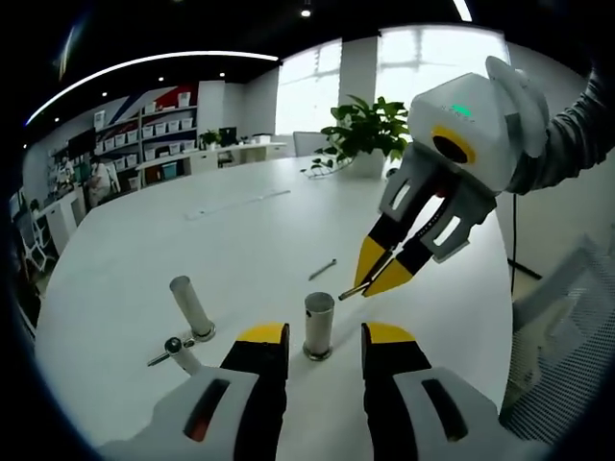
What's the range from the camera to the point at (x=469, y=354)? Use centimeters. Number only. 13.7
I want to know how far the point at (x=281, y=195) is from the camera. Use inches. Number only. 21.0
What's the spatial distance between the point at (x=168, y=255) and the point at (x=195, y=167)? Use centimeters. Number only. 265.9
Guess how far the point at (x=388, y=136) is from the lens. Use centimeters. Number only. 71.7
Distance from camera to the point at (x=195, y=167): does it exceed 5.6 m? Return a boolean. false
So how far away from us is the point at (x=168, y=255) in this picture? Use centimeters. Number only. 25.7
